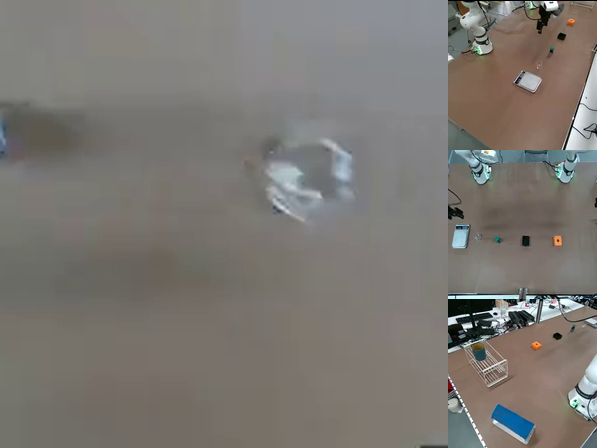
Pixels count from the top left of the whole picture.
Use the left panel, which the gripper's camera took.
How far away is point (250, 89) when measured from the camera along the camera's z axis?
49.0 centimetres

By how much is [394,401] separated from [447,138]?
18.6 centimetres

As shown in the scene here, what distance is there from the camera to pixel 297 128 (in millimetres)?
493

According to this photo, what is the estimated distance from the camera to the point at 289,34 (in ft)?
1.572

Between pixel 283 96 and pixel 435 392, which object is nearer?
pixel 283 96

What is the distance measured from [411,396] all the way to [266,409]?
10.1 cm

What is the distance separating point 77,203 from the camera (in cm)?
52.0

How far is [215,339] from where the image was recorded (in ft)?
1.748

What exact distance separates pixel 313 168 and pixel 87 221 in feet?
0.516

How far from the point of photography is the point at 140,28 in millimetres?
488

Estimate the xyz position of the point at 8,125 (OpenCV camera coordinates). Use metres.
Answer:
(-0.144, -0.067, 0.512)

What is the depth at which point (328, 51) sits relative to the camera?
479 millimetres

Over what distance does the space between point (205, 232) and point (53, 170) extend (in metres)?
0.111

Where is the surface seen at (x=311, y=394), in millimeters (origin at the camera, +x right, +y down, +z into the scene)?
(61, 118, 535)

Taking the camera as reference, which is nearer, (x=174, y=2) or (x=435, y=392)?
(x=174, y=2)

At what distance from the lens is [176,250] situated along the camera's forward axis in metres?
0.521
